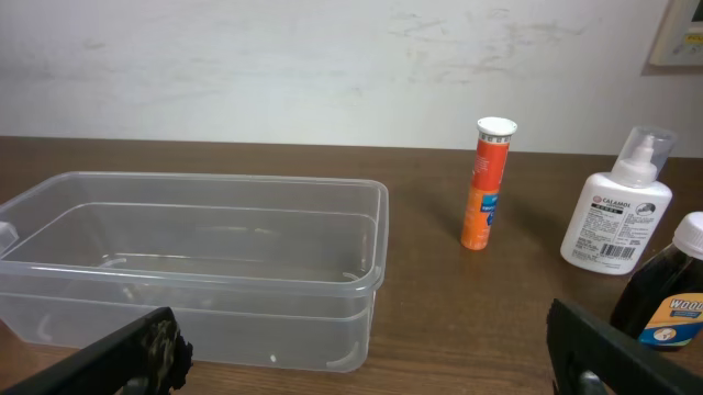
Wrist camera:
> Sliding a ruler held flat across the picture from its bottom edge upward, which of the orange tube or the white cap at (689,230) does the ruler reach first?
The white cap
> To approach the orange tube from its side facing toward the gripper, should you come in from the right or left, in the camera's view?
Left
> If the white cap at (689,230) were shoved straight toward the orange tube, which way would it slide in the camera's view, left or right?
Left
